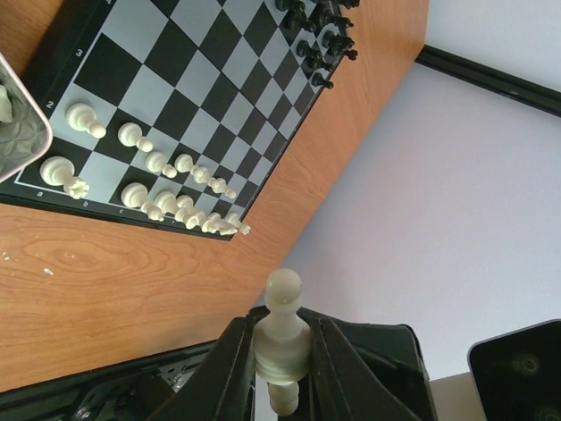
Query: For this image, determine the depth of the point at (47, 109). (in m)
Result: Depth: 0.184 meters.
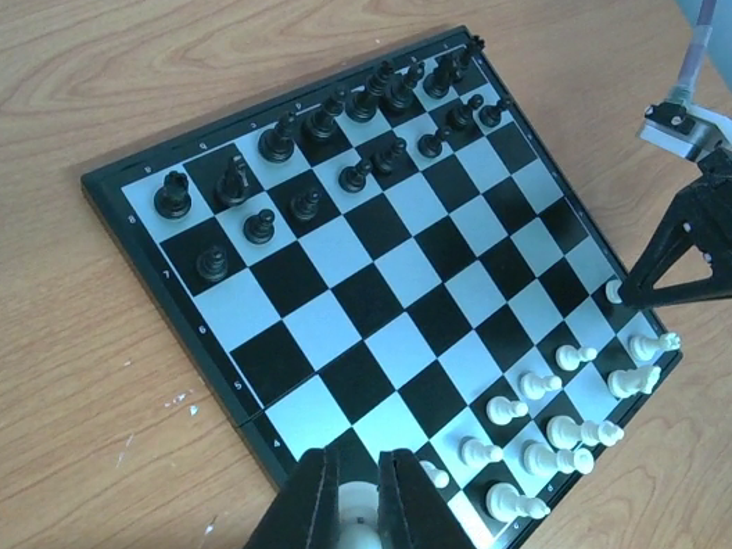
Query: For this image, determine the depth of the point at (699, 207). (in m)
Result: Depth: 0.302 meters.
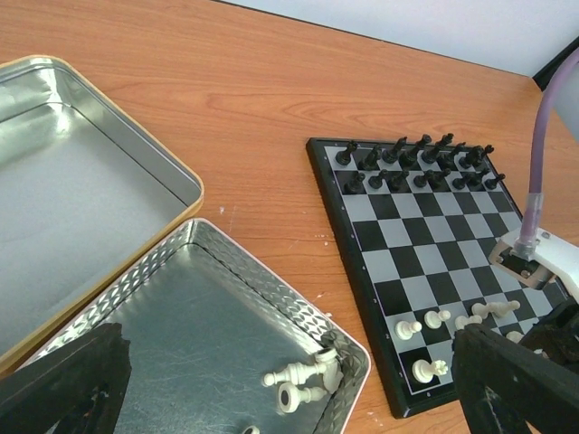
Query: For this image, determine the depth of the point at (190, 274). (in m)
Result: Depth: 0.287 meters.
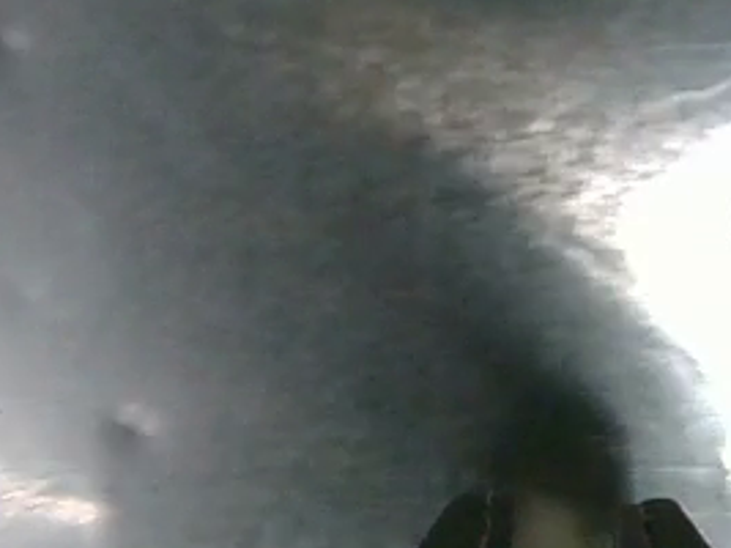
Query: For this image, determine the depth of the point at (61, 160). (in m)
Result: Depth: 0.095 meters.
